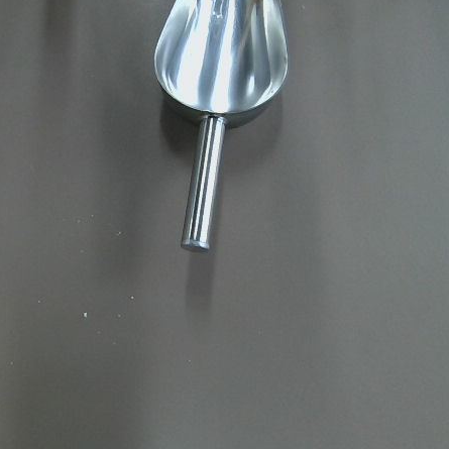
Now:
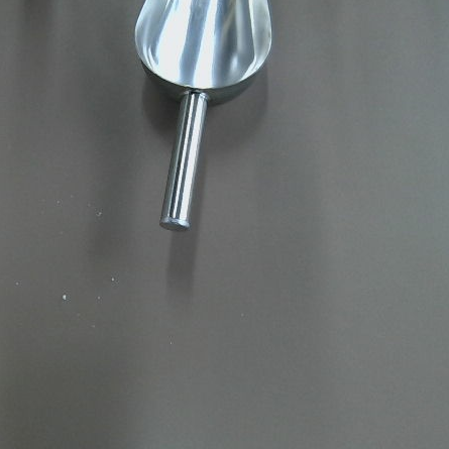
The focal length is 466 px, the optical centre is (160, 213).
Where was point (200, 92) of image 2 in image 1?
[218, 116]
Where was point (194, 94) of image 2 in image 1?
[212, 118]
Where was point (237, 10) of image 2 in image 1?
[253, 31]
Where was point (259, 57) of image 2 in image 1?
[275, 81]
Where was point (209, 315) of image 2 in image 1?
[227, 332]
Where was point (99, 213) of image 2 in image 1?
[118, 232]
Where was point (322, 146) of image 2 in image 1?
[337, 167]
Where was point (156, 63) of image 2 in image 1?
[175, 86]
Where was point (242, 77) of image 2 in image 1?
[259, 100]
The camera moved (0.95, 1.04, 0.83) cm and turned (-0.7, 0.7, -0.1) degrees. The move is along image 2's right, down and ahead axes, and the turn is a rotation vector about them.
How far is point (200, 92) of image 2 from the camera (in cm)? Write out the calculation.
Match in image 1: (218, 116)
Lens distortion: small
Corrected for the turn = (218, 116) rotated by (0.7, -0.7, 0.1) degrees = (213, 110)
Parallax in y = 110 - 92 = 18 px
Pixels from centre = 110 - 213 = -103 px
Depth = (focal length × move down - pixels from centre × move ahead) / parallax = (466 × 1.04 - (-103) × 0.83) / 18 = (484.64 - (-85.49)) / 18 = 570.13 / 18 = 31.7 cm
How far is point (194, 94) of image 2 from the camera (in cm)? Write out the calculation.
Match in image 1: (212, 118)
Lens distortion: small
Corrected for the turn = (212, 118) rotated by (0.7, -0.7, 0.1) degrees = (207, 112)
Parallax in y = 112 - 94 = 18 px
Pixels from centre = 112 - 213 = -101 px
Depth = (focal length × move down - pixels from centre × move ahead) / parallax = (466 × 1.04 - (-101) × 0.83) / 18 = (484.64 - (-83.83)) / 18 = 568.47 / 18 = 31.6 cm
